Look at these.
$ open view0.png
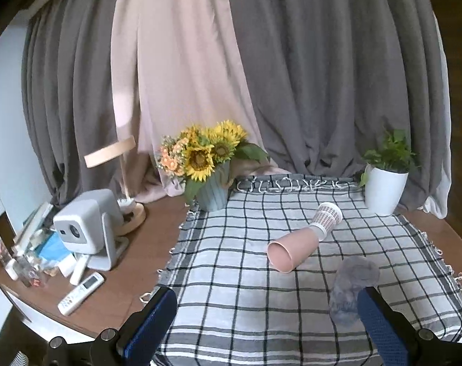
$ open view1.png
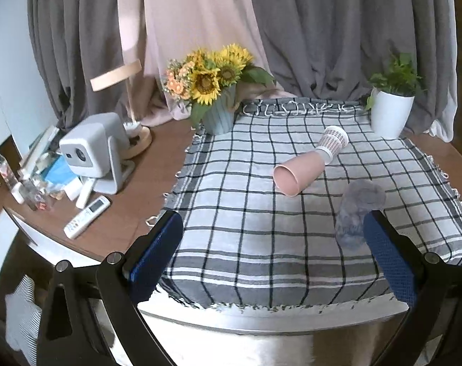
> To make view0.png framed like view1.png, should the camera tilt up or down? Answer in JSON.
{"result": "down"}
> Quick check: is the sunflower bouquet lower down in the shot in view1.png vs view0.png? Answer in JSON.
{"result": "no"}
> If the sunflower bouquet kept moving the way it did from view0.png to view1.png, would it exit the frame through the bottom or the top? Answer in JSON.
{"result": "the top"}
